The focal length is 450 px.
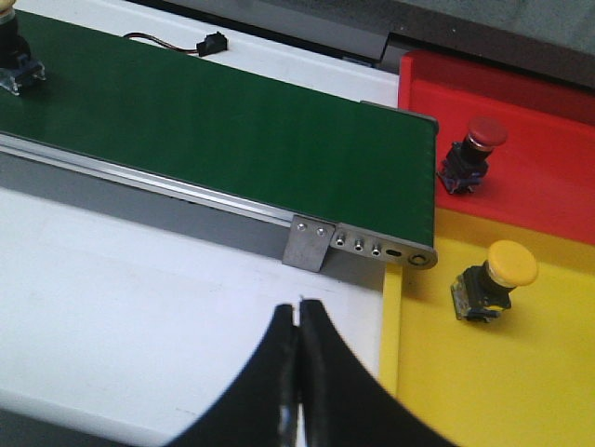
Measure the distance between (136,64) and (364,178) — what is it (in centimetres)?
23.2

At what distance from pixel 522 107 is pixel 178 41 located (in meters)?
0.438

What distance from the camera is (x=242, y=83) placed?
426mm

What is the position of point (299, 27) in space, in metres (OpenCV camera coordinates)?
(-0.001, -0.238, 0.585)

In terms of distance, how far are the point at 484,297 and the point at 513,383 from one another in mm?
70

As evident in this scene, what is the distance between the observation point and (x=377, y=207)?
36.0 centimetres

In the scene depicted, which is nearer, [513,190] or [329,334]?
[329,334]

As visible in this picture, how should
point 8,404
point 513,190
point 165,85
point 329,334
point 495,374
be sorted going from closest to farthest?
point 329,334, point 8,404, point 495,374, point 165,85, point 513,190

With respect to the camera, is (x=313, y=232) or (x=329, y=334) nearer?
(x=329, y=334)

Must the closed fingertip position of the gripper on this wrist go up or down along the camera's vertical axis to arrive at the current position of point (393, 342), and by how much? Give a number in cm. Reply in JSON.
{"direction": "down", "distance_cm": 6.2}

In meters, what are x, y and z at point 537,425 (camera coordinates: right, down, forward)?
(0.177, 0.157, 0.342)

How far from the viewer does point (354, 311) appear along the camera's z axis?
38.2cm

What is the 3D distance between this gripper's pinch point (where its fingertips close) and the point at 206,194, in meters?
0.248

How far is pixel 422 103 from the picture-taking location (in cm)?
56.4

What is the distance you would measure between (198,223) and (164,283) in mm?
66

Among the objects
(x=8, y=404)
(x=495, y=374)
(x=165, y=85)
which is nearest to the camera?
(x=8, y=404)

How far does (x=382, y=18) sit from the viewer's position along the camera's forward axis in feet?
1.746

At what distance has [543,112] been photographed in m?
0.580

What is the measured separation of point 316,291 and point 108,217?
0.634 ft

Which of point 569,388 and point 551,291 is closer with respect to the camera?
point 569,388

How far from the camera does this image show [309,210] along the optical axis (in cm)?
34.8

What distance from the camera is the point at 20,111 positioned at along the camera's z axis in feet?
1.183

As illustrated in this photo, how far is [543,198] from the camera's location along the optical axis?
0.490 meters

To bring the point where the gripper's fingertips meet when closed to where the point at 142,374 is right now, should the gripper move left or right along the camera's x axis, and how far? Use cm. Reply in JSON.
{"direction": "left", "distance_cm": 11.3}

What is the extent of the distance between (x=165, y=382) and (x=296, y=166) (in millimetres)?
190

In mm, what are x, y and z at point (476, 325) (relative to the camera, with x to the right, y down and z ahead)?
(149, 94, 387)

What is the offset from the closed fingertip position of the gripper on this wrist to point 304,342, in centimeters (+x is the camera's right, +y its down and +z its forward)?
(0.0, -0.6, -2.5)
